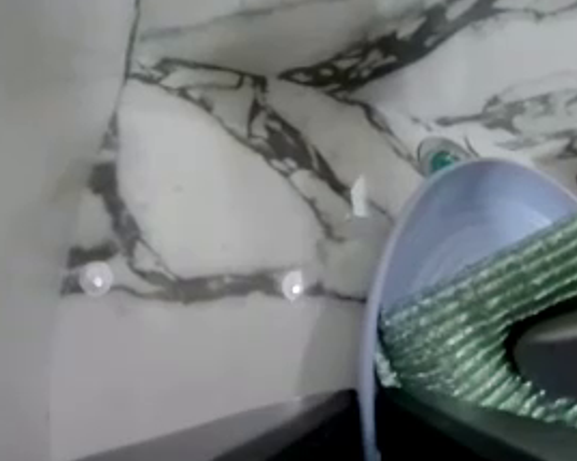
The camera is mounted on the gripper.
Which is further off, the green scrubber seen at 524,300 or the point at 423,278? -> Probably the point at 423,278.
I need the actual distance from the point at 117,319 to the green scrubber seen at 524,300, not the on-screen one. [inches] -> The distance is about 5 in.
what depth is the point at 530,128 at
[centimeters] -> The point at 530,128 sits about 20 cm away.
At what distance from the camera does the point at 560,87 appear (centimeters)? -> Somewhere near 16 cm.
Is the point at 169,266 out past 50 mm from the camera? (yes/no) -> yes
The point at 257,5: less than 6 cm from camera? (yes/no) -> no
